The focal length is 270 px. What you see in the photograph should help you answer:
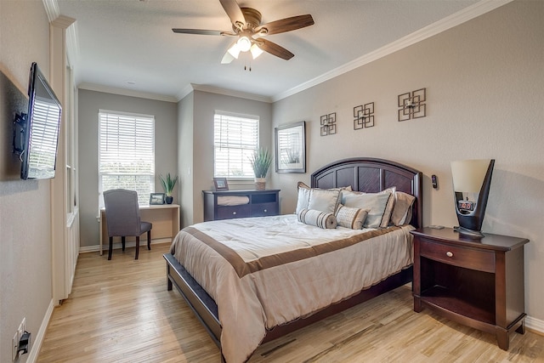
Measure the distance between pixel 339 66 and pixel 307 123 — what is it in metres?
1.00

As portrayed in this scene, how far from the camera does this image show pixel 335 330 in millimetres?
2141

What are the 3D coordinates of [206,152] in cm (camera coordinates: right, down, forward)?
(-112, -49, 454)

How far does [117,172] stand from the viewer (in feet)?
15.2

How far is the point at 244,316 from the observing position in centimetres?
161

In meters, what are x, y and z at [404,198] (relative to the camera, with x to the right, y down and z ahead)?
(1.41, 0.18, 2.85)

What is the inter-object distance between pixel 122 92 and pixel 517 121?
5.27 metres

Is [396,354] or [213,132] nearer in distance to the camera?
[396,354]

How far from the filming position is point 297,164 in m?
4.54

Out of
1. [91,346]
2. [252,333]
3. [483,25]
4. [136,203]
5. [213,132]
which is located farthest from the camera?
[213,132]

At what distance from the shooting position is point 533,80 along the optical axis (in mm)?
2119

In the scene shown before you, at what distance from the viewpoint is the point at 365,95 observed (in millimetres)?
3420

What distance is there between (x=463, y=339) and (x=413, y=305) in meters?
0.51

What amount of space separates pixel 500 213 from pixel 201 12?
3.20 meters

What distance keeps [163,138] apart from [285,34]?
10.4ft

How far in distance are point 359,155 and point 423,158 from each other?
32.2 inches

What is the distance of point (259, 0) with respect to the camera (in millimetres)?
2279

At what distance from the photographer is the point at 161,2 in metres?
2.32

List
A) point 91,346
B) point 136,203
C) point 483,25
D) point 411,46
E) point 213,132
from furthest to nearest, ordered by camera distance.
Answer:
1. point 213,132
2. point 136,203
3. point 411,46
4. point 483,25
5. point 91,346

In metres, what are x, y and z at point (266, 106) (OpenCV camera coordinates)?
(-0.11, -1.45, 5.18)

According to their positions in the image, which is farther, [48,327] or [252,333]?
[48,327]

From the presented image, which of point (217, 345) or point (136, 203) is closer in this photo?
point (217, 345)

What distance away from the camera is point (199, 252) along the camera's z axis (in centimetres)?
219
